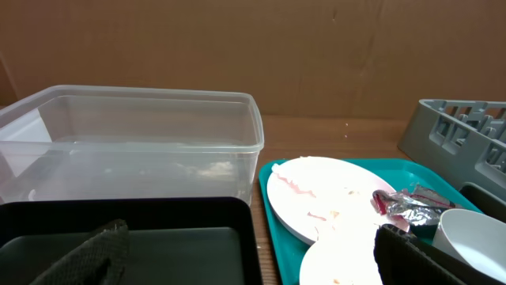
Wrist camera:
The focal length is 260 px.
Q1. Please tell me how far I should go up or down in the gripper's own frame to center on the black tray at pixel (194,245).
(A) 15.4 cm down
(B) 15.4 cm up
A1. (A) 15.4 cm down

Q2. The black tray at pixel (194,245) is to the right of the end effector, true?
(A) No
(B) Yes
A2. (A) No

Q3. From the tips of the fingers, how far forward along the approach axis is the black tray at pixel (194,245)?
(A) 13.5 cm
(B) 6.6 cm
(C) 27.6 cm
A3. (A) 13.5 cm

